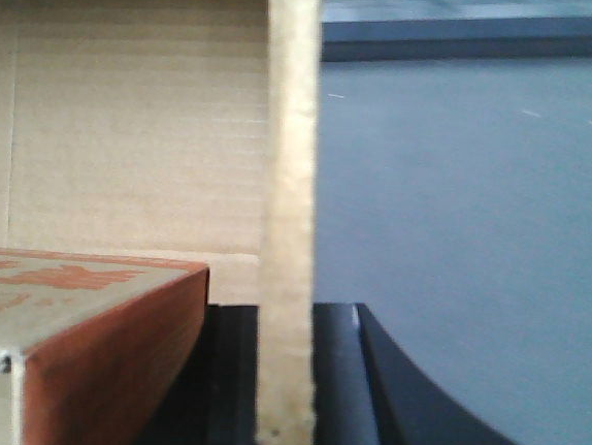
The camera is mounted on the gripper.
What is the depth value of the point at (x=396, y=230)? Answer: 60.8 centimeters
Give the depth of the point at (x=20, y=72) relative to the camera. Answer: 26.6 centimeters
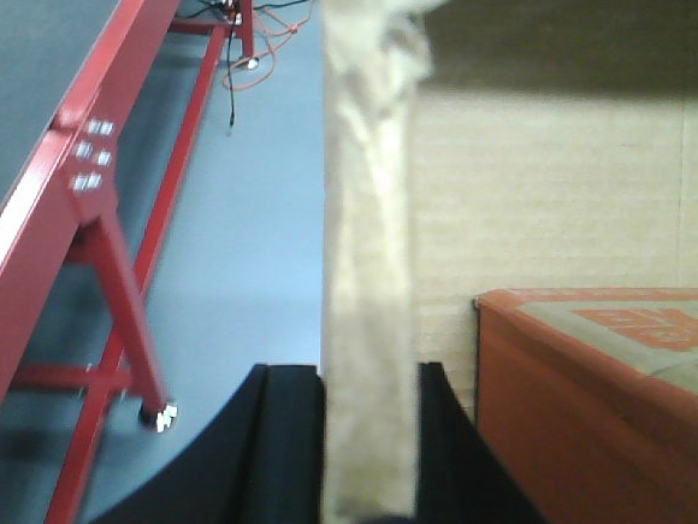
What is the depth value of the point at (x=608, y=72)? Answer: 26.3 centimeters
Give the depth of the point at (x=519, y=504) relative to the camera. Answer: 7.7 centimeters
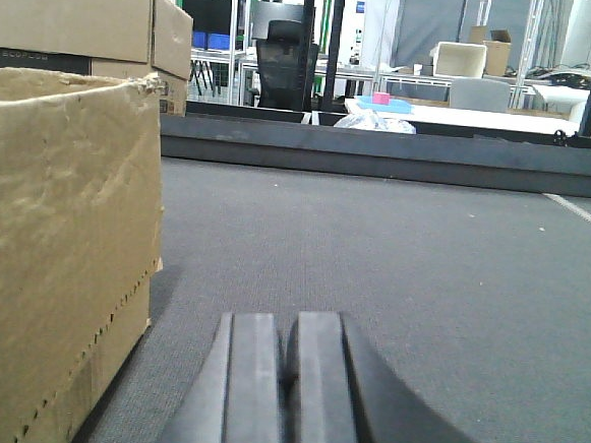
What is the depth value of the point at (x=175, y=86)? Answer: 100.1 centimeters
Give the depth of the point at (x=350, y=354) relative to the camera. Answer: 9.5 centimeters
